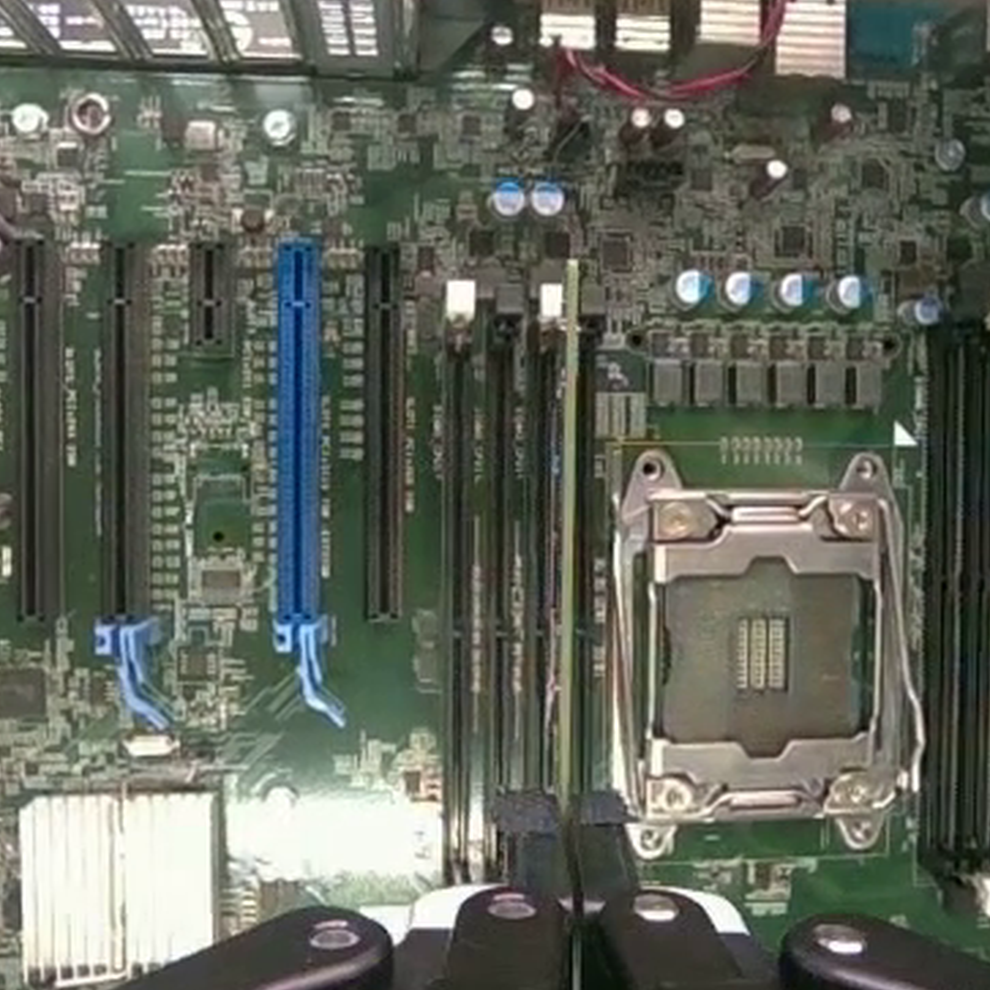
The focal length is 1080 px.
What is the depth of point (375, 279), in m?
0.260
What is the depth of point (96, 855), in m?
0.255
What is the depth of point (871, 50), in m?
0.273
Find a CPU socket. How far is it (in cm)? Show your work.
Position in the image: (756, 620)
Edge pixels: (766, 492), (766, 816)
Apparent size = 816 − 492 = 324 px
Physical size ≈ 8.3 cm
Distance from the camera = focal length × physical size ÷ apparent size = 1080 × 8.3 ÷ 324 = 27.7 cm
